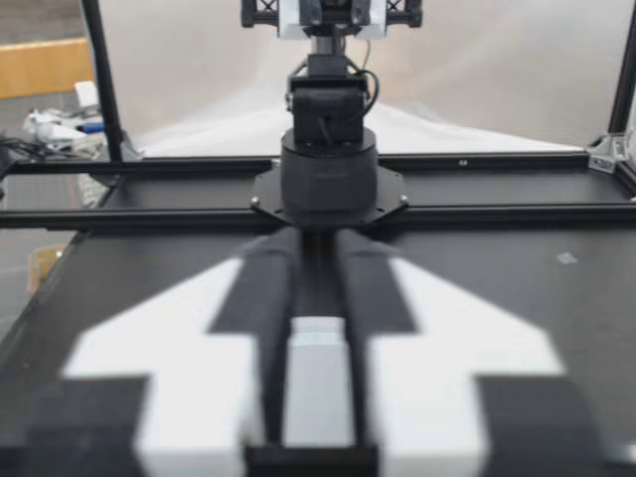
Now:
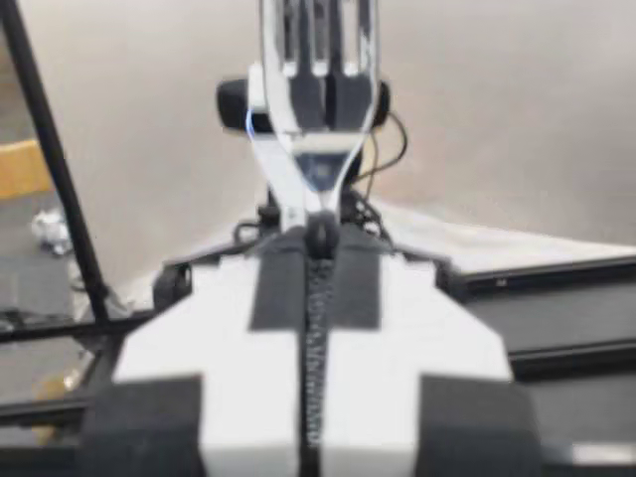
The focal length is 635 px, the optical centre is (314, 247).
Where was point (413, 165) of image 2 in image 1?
[400, 63]
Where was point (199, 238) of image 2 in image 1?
[206, 102]
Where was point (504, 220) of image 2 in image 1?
[473, 119]
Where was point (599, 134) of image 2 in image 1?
[561, 44]
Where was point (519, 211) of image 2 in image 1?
[486, 111]
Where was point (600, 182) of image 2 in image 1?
[557, 88]
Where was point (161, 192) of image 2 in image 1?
[178, 53]
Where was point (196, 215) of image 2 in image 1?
[206, 79]
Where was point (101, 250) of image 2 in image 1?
[121, 99]
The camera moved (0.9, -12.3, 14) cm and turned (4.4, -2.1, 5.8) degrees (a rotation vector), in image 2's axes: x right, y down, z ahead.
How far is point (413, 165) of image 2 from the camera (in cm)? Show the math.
In image 1: (400, 63)
Lens distortion: small
Without the rotation = (400, 63) rotated by (-4.4, 2.1, -5.8) degrees = (406, 105)
Parallax in y = 105 - 165 = -60 px
Pixels from centre = 105 - 247 = -142 px
Depth = (focal length * move down - pixels from centre * move ahead) / parallax = (635 * (-12.3) - (-142) * 14) / (-60) = (-7810.5 - (-1988)) / (-60) = -5822.5 / (-60) = 97.0 cm
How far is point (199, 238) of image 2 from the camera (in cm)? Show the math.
In image 1: (206, 102)
Lens distortion: small
Without the rotation = (206, 102) rotated by (-4.4, 2.1, -5.8) degrees = (220, 163)
Parallax in y = 163 - 238 = -75 px
Pixels from centre = 163 - 247 = -84 px
Depth = (focal length * move down - pixels from centre * move ahead) / parallax = (635 * (-12.3) - (-84) * 14) / (-75) = (-7810.5 - (-1176)) / (-75) = -6634.5 / (-75) = 88.5 cm
